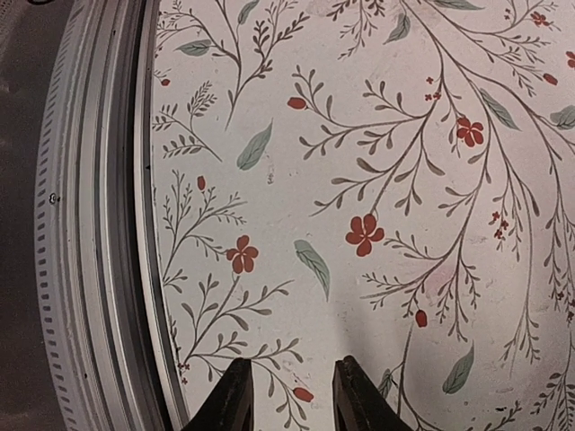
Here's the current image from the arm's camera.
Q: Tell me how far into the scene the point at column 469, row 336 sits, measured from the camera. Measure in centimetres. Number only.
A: 11.7
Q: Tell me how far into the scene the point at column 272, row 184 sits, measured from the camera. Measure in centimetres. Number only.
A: 15.7
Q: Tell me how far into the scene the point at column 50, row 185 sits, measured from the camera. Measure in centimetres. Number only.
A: 22.6
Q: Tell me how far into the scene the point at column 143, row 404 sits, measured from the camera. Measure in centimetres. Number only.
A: 17.1
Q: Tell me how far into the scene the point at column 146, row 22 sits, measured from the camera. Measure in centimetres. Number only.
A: 22.6
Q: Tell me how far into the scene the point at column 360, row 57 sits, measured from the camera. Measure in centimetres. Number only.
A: 15.0
